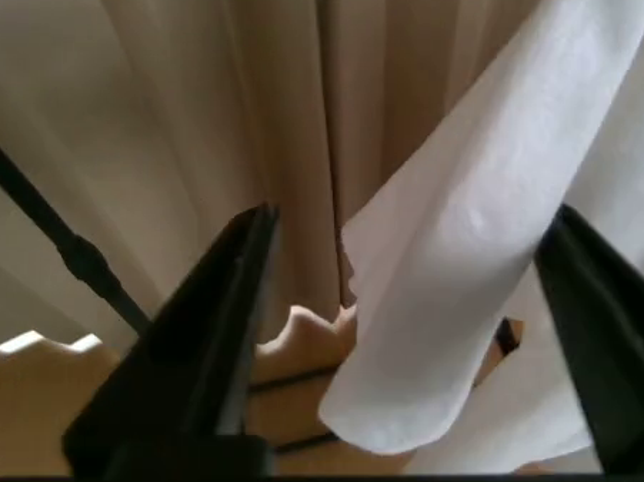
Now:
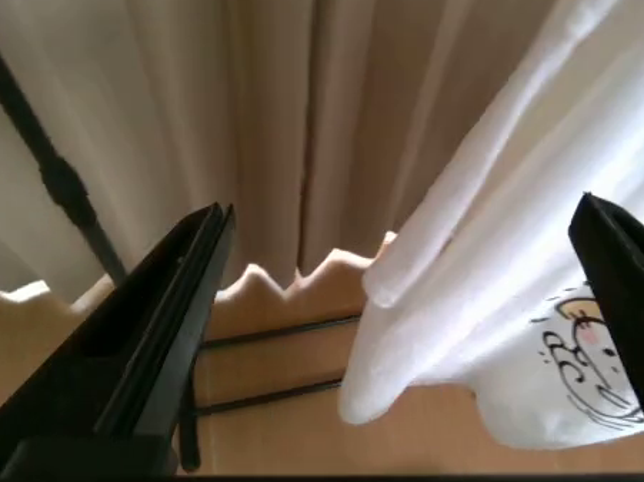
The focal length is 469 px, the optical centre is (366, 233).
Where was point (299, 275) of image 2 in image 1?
[342, 308]
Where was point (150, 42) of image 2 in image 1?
[169, 104]
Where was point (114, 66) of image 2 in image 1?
[138, 131]
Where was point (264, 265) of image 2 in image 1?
[308, 305]
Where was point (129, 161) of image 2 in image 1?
[163, 217]
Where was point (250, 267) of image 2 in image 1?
[294, 309]
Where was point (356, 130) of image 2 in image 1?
[383, 164]
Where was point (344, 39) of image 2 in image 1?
[359, 78]
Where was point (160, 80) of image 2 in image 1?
[182, 139]
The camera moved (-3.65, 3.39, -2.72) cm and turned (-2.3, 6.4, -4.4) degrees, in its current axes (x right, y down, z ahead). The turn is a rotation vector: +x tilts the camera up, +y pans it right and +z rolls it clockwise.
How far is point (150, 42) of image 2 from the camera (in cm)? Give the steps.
In image 1: (169, 104)
Lens distortion: small
With the camera's turn undone = (169, 104) rotated by (2.3, -6.4, 4.4) degrees = (113, 58)
Shift in x = 113 - 150 = -37 px
Pixels from centre = 113 - 366 = -253 px
Depth = (focal length × move right - pixels from centre × move ahead) / shift = (469 × (-3.65) - (-253) × (-2.72)) / (-37) = (-1711.85 - 688.16) / (-37) = -2400.01 / (-37) = 64.9 cm
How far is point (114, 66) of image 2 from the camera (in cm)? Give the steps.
In image 1: (138, 131)
Lens distortion: small
With the camera's turn undone = (138, 131) rotated by (2.3, -6.4, 4.4) degrees = (76, 83)
Shift in x = 76 - 114 = -38 px
Pixels from centre = 76 - 366 = -290 px
Depth = (focal length × move right - pixels from centre × move ahead) / shift = (469 × (-3.65) - (-290) × (-2.72)) / (-38) = (-1711.85 - 788.8) / (-38) = -2500.65 / (-38) = 65.8 cm
